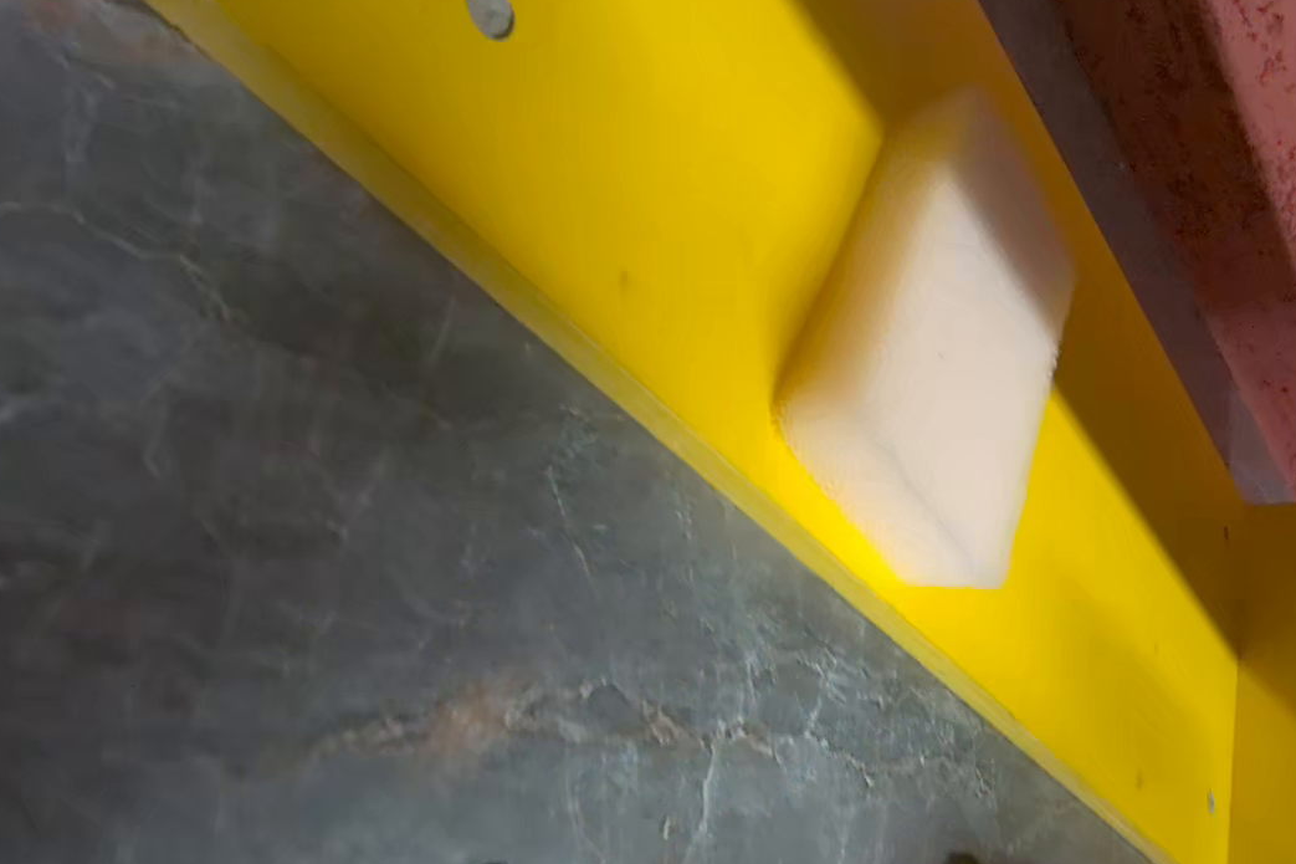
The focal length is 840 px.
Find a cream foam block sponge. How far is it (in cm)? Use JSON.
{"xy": [915, 390], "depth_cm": 19.6}
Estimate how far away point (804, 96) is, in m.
0.21
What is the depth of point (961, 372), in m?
0.21
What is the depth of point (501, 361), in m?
0.16
